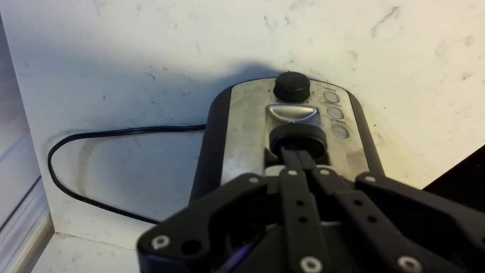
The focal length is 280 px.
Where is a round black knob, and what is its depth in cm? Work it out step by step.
Position in the image: (292, 84)
Edge pixels: (274, 86), (309, 86)
Span in the image = 309 - 274 = 35 px
Physical span: about 2.7 cm
Depth = focal length * physical span / span in the image = 280 * 2.7 / 35 = 21.6 cm
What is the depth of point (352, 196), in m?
0.10
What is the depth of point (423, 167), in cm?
33.2
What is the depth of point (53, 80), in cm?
28.2
